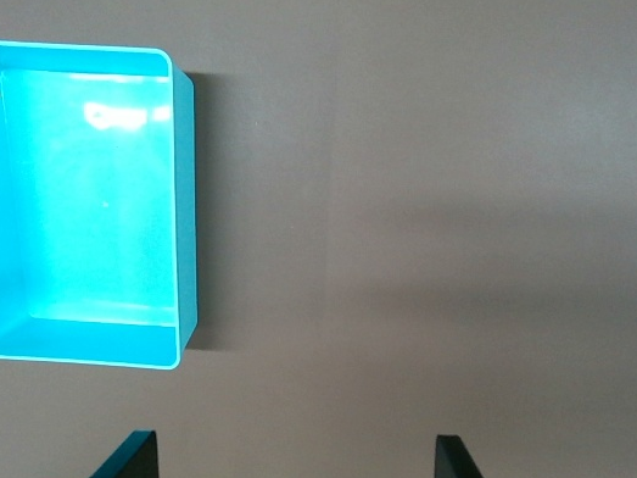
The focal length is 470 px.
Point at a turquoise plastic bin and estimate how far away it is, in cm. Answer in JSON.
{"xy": [63, 167], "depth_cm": 55.5}
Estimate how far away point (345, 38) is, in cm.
51.7
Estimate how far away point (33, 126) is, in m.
0.544
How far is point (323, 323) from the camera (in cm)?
59.7
